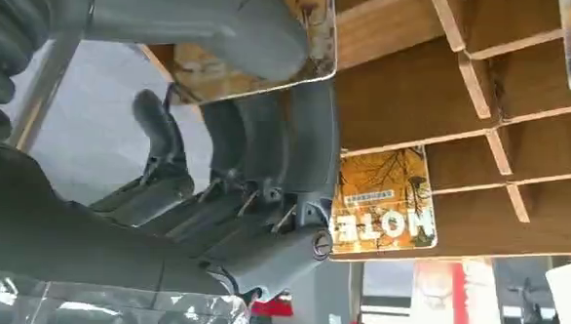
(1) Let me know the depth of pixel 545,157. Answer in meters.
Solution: around 0.137 meters
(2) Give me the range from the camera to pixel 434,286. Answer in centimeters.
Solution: around 38.6 centimeters
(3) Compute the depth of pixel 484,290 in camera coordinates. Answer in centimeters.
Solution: around 37.6 centimeters
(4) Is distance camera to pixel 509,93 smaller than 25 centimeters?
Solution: yep
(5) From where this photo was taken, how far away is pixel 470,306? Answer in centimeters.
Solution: around 36.7 centimeters
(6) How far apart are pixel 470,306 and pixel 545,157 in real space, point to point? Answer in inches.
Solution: around 10.8 inches
